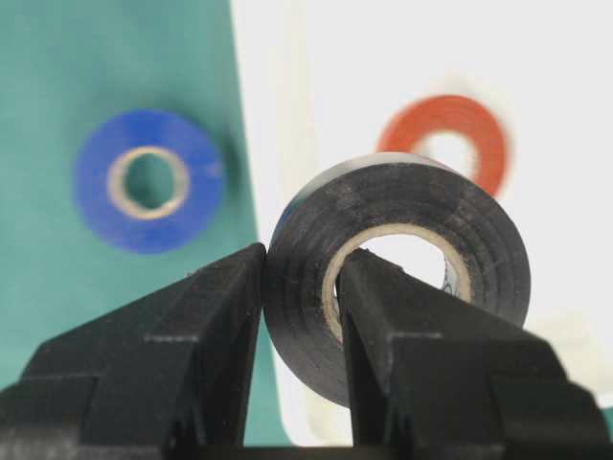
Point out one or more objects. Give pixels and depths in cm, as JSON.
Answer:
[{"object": "black tape roll", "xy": [490, 251], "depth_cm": 14.4}]

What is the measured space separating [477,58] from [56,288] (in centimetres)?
25.7

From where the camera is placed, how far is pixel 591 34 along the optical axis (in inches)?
13.36

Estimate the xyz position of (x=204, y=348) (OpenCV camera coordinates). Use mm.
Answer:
(-15, 17, 95)

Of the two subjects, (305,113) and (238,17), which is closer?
(238,17)

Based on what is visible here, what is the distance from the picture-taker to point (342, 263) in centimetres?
13.9

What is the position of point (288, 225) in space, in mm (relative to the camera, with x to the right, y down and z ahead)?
(-3, -3, 141)

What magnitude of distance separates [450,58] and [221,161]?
0.438 feet

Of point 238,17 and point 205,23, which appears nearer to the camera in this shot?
point 238,17

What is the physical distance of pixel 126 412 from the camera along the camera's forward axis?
79mm

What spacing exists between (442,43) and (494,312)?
219 mm

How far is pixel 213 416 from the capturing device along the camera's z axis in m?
0.12

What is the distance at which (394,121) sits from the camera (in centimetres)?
31.8

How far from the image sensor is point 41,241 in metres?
0.33

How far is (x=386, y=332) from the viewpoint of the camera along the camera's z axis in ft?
0.30

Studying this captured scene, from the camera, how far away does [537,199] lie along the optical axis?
357 mm

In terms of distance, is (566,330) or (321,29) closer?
(321,29)

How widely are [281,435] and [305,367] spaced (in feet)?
0.77
